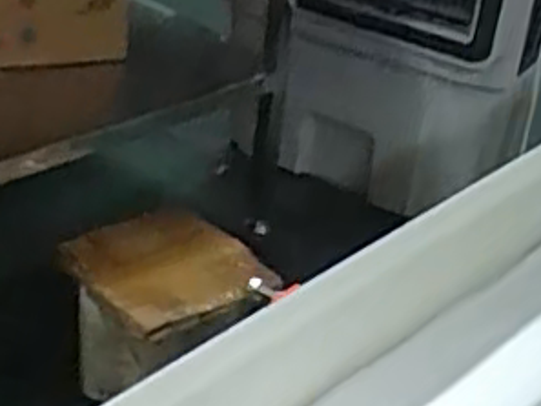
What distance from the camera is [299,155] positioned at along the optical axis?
2.271 m

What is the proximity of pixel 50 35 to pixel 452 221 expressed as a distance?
130.8cm

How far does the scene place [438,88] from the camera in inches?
79.13

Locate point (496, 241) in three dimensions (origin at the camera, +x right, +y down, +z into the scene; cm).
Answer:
(14.8, 2.5, 69.1)

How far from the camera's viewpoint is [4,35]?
70.49 inches

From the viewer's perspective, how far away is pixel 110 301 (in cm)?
153.9

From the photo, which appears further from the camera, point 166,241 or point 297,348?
point 166,241

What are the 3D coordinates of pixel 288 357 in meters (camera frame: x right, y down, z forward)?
(0.009, 0.081, 0.548)

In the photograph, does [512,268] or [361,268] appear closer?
[361,268]

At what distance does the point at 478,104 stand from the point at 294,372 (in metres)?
1.558

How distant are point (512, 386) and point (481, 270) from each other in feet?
0.293

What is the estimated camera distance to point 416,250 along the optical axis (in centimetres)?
61.9

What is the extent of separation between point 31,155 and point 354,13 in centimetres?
67.0

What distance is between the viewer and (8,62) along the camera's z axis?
180.9cm

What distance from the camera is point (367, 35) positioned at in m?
1.949

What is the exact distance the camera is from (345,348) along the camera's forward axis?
0.589 m

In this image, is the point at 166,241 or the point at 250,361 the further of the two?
the point at 166,241

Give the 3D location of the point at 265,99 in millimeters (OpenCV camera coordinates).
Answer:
(-11, -195, 1982)

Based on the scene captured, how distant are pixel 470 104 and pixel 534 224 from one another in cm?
133.5

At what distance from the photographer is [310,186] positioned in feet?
7.481

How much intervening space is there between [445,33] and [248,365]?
1478 mm

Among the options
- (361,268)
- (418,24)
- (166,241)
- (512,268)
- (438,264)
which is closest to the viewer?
(361,268)

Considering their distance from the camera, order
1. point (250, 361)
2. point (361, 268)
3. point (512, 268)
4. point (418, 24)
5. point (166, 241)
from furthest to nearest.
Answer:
1. point (418, 24)
2. point (166, 241)
3. point (512, 268)
4. point (361, 268)
5. point (250, 361)
